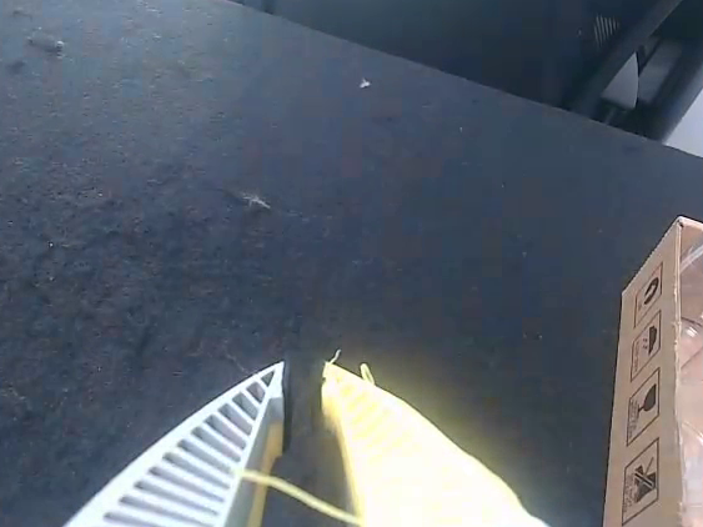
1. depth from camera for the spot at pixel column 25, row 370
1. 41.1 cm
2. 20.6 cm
2.
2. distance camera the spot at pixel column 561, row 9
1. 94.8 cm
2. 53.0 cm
2.
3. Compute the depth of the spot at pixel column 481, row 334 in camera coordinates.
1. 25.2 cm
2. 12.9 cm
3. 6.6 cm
1.
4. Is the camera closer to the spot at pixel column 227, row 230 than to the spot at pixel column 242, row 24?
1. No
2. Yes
2.
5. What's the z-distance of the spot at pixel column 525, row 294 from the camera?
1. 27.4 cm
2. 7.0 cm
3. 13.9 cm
1.
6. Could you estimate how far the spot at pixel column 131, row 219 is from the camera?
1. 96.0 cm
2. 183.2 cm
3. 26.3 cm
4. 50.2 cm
3.
